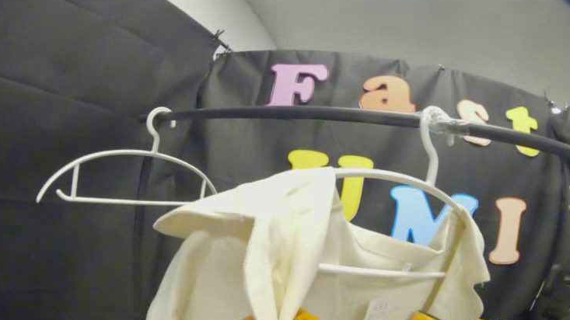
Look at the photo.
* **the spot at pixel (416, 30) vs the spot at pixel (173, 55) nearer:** The spot at pixel (173, 55)
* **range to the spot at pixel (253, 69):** 123.5cm
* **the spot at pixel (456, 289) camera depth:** 20.5cm
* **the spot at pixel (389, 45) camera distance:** 221.9cm
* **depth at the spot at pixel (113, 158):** 82.4cm
